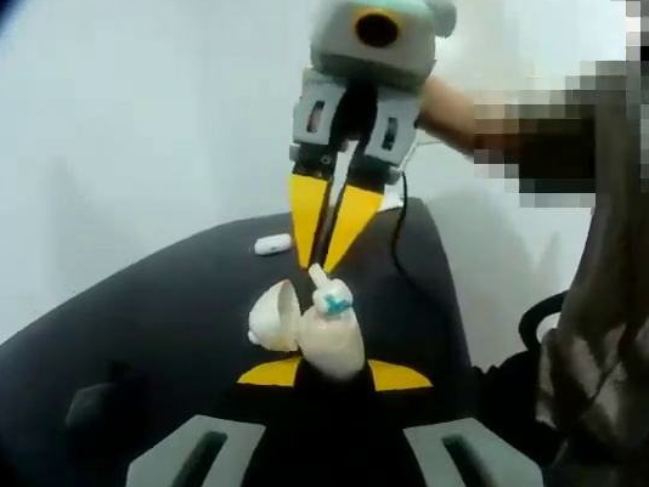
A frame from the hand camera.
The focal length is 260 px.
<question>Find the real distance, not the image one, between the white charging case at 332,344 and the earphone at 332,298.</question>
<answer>approx. 0.020 m</answer>
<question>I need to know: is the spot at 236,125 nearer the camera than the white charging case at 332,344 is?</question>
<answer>no</answer>
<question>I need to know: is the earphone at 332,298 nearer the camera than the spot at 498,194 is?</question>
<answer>yes</answer>
